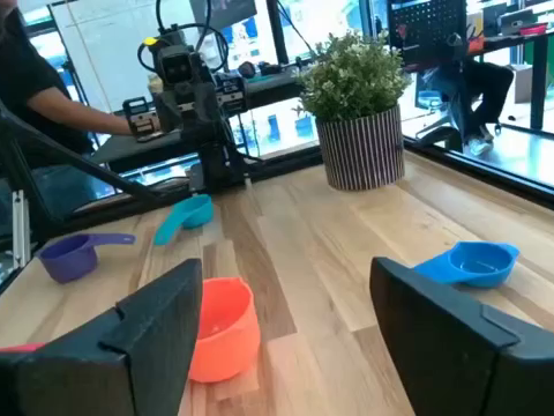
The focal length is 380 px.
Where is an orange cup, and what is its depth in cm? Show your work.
Location: (229, 336)
Edges: (221, 380), (237, 279)
Apparent size = sqrt((237 - 221)**2 + (380 - 279)**2) = 102 px
Physical size ~ 8.3 cm
Depth = focal length * physical size / apparent size = 380 * 8.3 / 102 = 30.9 cm
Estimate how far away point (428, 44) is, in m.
2.26
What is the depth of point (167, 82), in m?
0.56
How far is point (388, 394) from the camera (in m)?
0.27
